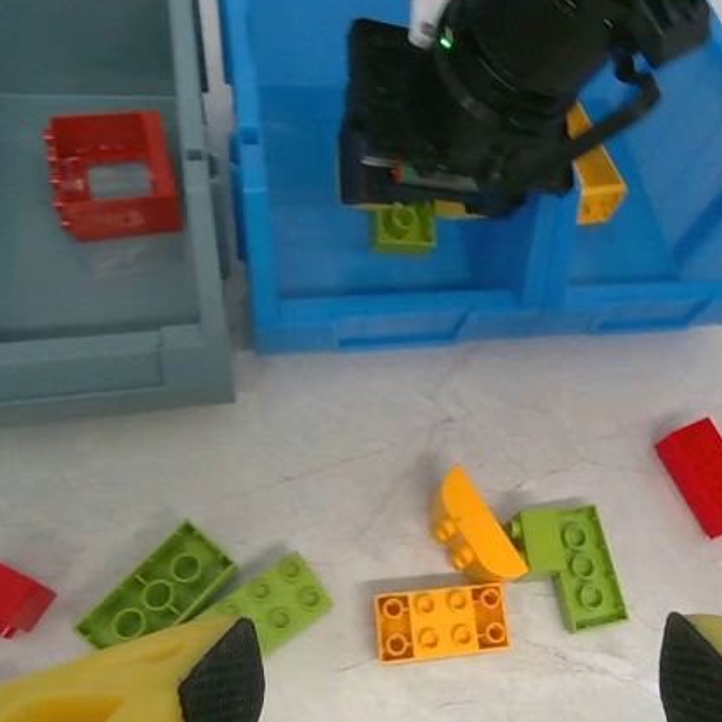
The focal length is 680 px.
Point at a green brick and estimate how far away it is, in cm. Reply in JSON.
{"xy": [285, 599], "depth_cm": 31.3}
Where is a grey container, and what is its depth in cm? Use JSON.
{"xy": [39, 323], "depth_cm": 35.9}
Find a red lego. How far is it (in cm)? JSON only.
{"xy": [4, 601], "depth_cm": 27.7}
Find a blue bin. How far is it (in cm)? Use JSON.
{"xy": [691, 252], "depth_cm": 46.4}
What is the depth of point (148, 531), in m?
0.330
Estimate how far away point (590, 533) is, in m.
0.372
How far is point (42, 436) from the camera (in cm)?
33.7
